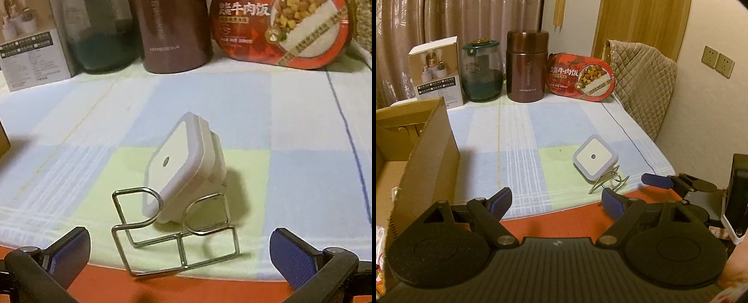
**Which lies at the greater depth: the white square plug-in night light at x=181, y=171 or the point at x=93, y=80?
A) the white square plug-in night light at x=181, y=171
B) the point at x=93, y=80**
B)

**Which lies at the greater depth: the point at x=56, y=18 or the point at x=260, y=173?
A) the point at x=260, y=173
B) the point at x=56, y=18**
B)

**Which lies at the greater depth: the point at x=9, y=153 or the point at x=260, y=70?
A) the point at x=9, y=153
B) the point at x=260, y=70**
B)

**Which lies at the greater depth: the point at x=169, y=54 or the point at x=114, y=114?
A) the point at x=114, y=114
B) the point at x=169, y=54**
B)

**Give an estimate of the distance between the white square plug-in night light at x=181, y=171 and the point at x=9, y=153.
A) 409 millimetres
B) 637 millimetres
C) 992 millimetres
D) 263 millimetres**
D)

**Next, the distance between the point at x=169, y=54 and the point at x=260, y=70.
A) 535 millimetres
B) 261 millimetres
C) 127 millimetres
D) 1096 millimetres**
C)

**Determine the distance from the point at x=56, y=18 to the point at x=260, y=173.
A) 411 millimetres
B) 740 millimetres**
A)

